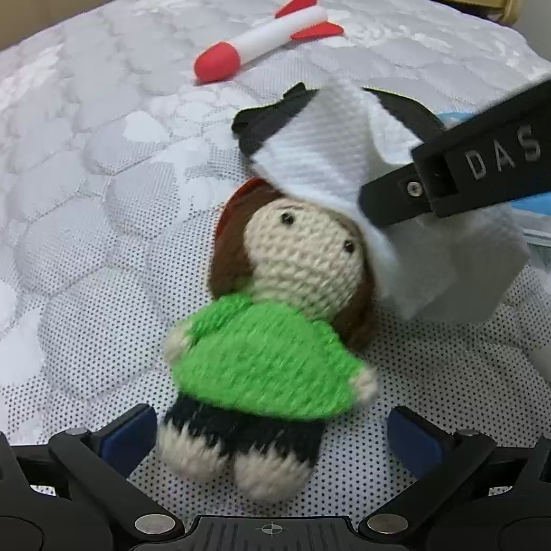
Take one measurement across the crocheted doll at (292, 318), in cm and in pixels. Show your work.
Real size: about 9.6 cm
Edges: (228, 464), (339, 215)
Size in pixels = sqrt((339 - 228)^2 + (464 - 215)^2) = 273 px
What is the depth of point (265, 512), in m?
0.145
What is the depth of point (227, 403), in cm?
12.0
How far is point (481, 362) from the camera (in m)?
0.168
